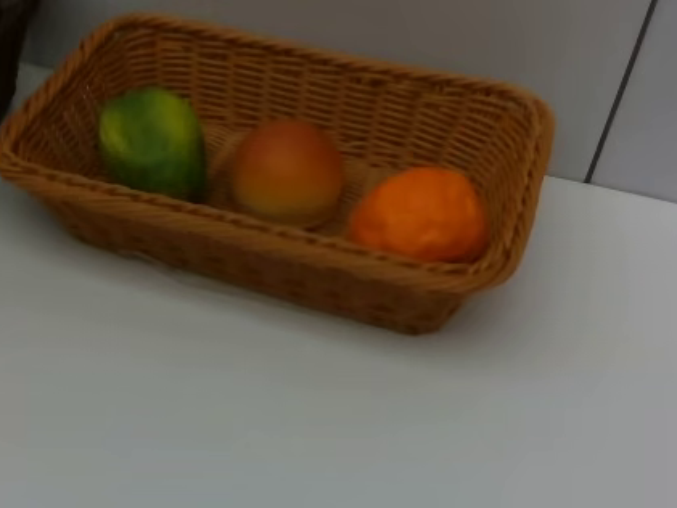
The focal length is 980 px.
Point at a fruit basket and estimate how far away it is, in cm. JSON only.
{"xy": [396, 118], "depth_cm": 59.1}
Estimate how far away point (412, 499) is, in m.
0.463
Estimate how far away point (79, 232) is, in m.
0.556
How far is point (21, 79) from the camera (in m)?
0.681
